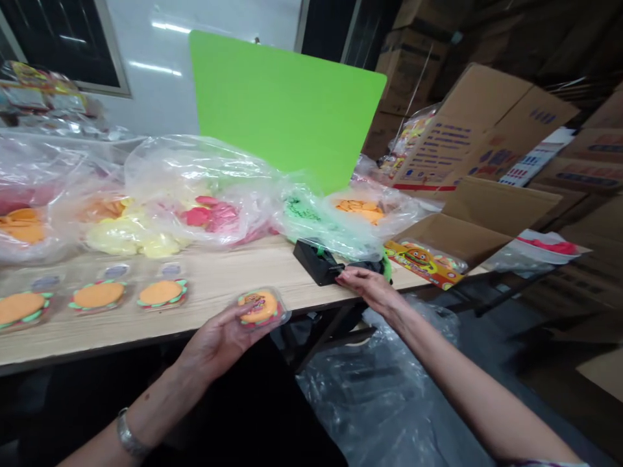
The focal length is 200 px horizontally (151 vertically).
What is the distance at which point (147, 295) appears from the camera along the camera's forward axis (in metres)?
0.31

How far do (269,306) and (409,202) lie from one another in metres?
0.65

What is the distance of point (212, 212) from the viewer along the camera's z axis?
1.868 feet

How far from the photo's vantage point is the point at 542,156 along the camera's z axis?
1.64 metres

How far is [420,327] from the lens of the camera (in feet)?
1.05

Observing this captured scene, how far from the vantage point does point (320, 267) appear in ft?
1.51

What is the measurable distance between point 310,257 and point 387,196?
1.696 feet

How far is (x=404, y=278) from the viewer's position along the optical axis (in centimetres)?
53.2

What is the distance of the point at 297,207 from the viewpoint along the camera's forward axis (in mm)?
748

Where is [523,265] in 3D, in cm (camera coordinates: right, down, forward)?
(66.0, 13.1, 69.8)

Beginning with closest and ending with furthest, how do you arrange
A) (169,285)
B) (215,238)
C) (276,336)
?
(169,285) < (215,238) < (276,336)

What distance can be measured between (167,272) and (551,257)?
3.996 ft

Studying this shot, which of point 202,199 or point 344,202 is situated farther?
point 344,202

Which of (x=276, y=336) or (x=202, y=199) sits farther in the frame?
(x=276, y=336)

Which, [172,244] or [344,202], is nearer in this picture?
[172,244]

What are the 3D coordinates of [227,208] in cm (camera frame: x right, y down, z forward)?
(-25.1, -9.9, 57.8)

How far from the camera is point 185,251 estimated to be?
469mm

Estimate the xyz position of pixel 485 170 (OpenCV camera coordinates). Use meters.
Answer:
(0.852, -0.411, 1.076)

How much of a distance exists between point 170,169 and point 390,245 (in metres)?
0.62

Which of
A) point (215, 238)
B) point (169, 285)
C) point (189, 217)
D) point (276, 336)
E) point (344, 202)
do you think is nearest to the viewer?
point (169, 285)

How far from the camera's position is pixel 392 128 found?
2110 mm

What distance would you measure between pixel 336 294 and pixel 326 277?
0.05 meters

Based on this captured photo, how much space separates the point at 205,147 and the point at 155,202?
261mm
